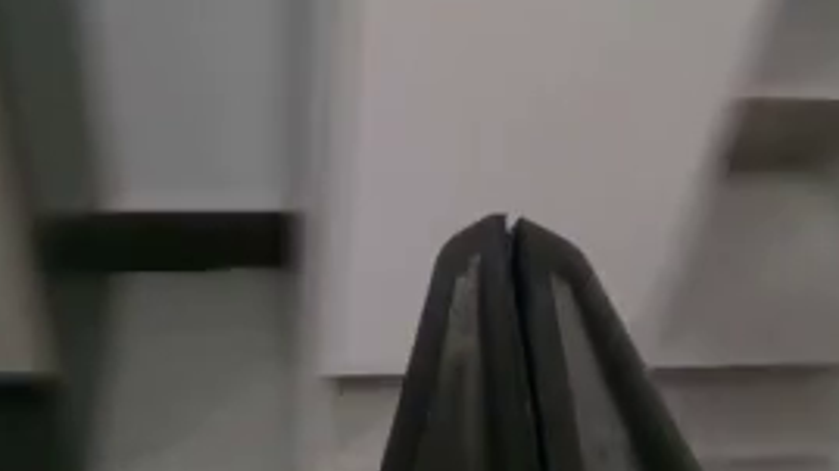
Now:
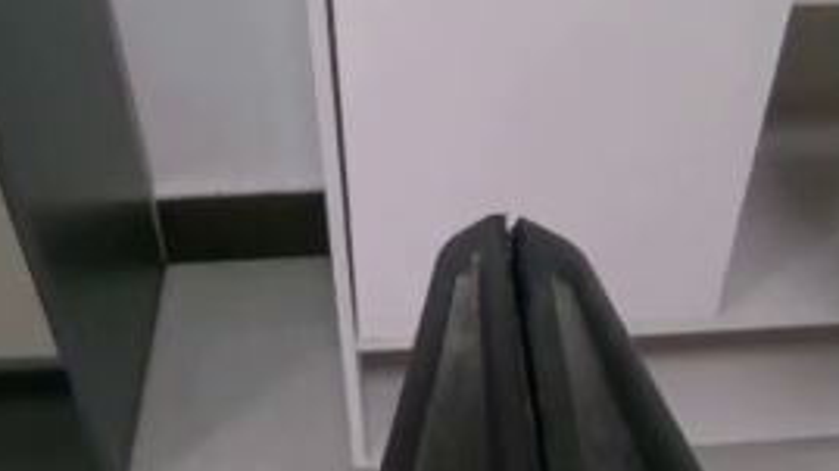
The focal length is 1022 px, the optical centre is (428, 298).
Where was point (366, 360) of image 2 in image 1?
[323, 387]
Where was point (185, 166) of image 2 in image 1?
[154, 183]
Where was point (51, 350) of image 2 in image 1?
[28, 365]
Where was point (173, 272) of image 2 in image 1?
[119, 280]
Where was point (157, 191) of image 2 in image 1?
[110, 204]
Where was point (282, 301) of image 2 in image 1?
[236, 313]
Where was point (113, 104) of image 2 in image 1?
[82, 125]
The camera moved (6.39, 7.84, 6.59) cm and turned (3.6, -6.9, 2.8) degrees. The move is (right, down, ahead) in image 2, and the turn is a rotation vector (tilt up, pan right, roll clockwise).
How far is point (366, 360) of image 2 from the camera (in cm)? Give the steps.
Match in image 1: (323, 387)
Lens distortion: small
Corrected for the turn = (323, 387) rotated by (-3.6, 6.9, -2.8) degrees = (452, 454)
Shift in y = 454 - 360 = 94 px
Pixels from centre = 454 - 298 = 156 px
Depth = (focal length * move down - pixels from centre * move ahead) / shift = (1022 * 7.84 - 156 * 6.59) / 94 = (8012.48 - 1028.04) / 94 = 6984.44 / 94 = 74.3 cm
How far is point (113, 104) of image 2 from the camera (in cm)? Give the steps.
Match in image 1: (82, 125)
Lens distortion: small
Corrected for the turn = (82, 125) rotated by (-3.6, 6.9, -2.8) degrees = (210, 208)
Shift in y = 208 - 104 = 104 px
Pixels from centre = 208 - 298 = -90 px
Depth = (focal length * move down - pixels from centre * move ahead) / shift = (1022 * 7.84 - (-90) * 6.59) / 104 = (8012.48 - (-593.1)) / 104 = 8605.58 / 104 = 82.7 cm
